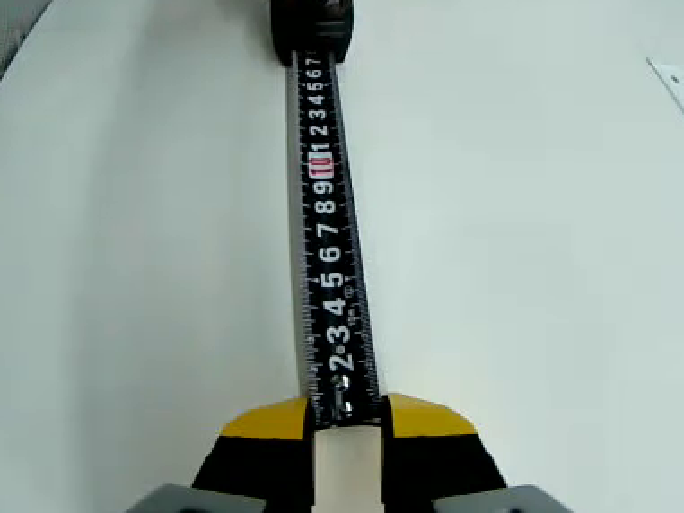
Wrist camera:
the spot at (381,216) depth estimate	6.3 in
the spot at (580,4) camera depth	9.9 in
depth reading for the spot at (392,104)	7.2 in
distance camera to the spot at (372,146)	6.8 in
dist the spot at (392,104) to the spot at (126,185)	5.5 in
